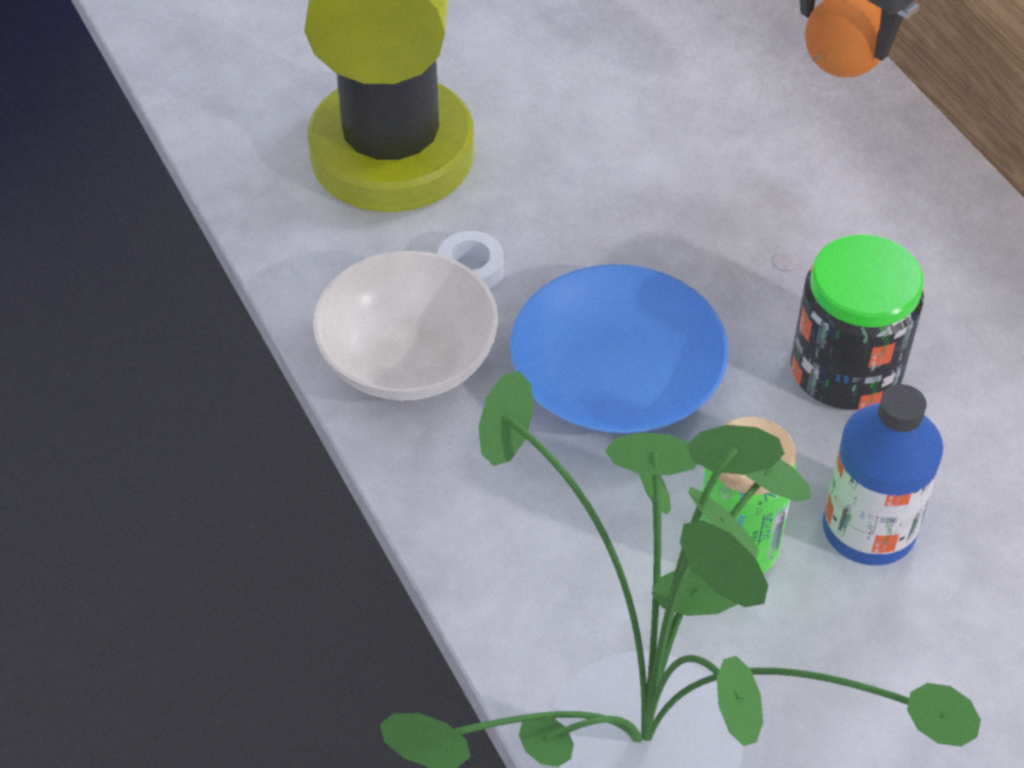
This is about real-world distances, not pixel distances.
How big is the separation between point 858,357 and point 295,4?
656mm

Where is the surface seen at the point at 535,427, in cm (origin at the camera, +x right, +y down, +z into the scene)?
(1.8, 3.3, 137.4)

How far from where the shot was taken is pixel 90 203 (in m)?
2.462

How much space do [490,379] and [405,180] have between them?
195 millimetres

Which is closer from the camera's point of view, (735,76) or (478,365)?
(478,365)

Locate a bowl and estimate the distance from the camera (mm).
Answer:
[619,348], 1416 mm

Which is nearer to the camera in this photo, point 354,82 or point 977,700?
point 977,700

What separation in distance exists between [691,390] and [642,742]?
359mm

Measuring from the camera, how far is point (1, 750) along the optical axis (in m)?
1.960

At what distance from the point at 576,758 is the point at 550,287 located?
0.447 meters

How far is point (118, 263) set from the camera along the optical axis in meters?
2.395

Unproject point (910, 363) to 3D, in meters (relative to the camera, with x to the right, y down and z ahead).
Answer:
(0.308, -0.016, 1.412)

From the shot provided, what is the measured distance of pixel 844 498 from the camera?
1260 mm

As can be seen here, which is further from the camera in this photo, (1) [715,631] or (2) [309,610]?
(2) [309,610]

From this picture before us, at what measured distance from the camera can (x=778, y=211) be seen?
151.3 cm

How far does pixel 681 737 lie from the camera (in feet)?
3.601

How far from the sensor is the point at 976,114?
169.9cm

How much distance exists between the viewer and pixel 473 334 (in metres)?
1.411
